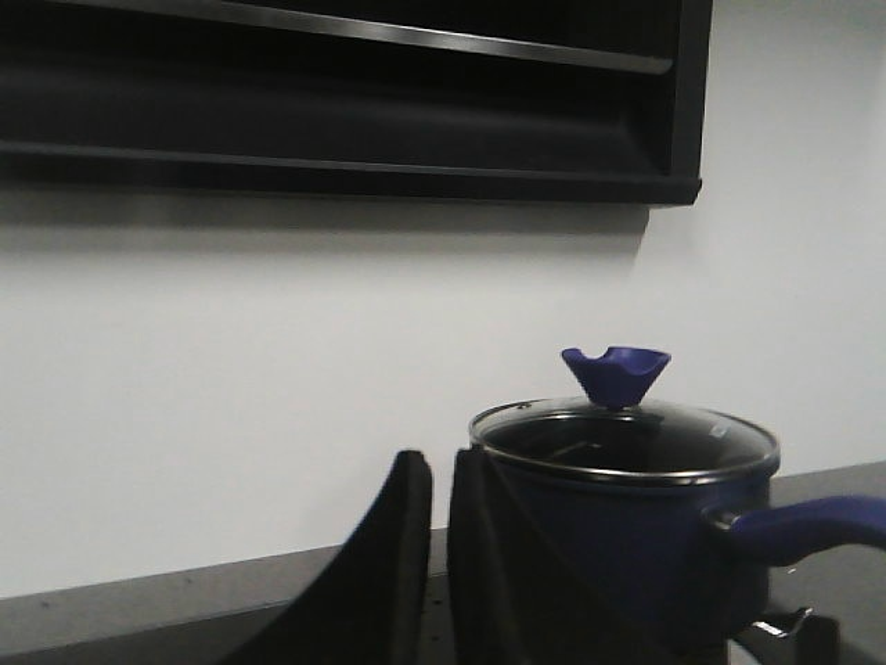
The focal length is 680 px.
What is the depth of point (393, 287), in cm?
61.5
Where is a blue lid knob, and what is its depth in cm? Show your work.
Location: (616, 380)
Edge pixels: (616, 347), (616, 408)
Span in the image = 408 − 347 = 61 px
Real span ≈ 3.5 cm
Distance = focal length × real span ÷ span in the image = 680 × 3.5 ÷ 61 = 39.0 cm
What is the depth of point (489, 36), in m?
0.59
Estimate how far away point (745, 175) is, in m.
0.74
